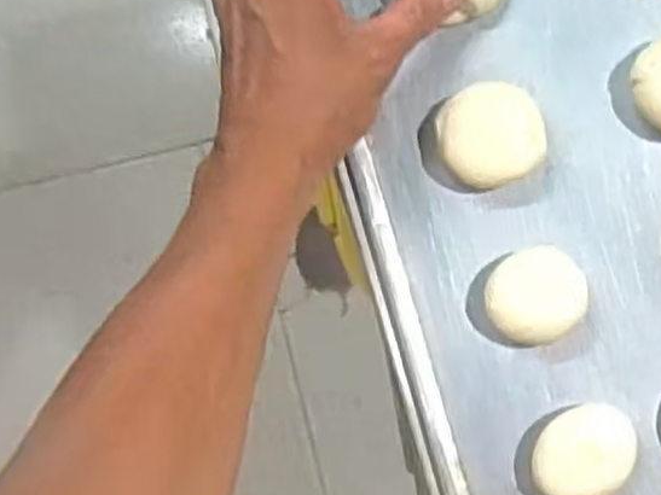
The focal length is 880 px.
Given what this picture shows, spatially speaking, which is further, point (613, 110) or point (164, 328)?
point (613, 110)

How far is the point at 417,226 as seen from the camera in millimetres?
446

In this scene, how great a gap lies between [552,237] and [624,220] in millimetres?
37

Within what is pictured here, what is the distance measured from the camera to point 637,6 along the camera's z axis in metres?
0.42

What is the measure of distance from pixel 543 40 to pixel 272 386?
0.80 m

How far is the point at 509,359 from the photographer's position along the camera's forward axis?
43.4cm

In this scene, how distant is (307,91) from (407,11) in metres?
0.07

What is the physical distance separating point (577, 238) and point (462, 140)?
0.08m

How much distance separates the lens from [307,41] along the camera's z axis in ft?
1.26

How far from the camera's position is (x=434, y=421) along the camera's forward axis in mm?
439

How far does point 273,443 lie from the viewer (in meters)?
1.17

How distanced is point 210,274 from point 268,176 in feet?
0.16

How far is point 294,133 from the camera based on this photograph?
374 millimetres

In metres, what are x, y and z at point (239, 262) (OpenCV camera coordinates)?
(-0.033, 0.006, 0.352)

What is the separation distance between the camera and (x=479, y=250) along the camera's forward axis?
439 mm

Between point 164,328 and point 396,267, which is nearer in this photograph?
point 164,328

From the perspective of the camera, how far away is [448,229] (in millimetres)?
442

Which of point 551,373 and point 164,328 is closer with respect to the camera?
point 164,328

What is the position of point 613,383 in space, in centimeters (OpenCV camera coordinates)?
(14.2, 6.8, 42.2)

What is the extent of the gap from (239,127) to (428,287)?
0.12 metres

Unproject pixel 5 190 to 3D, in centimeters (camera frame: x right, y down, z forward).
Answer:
(-42.8, -7.4, 131.0)
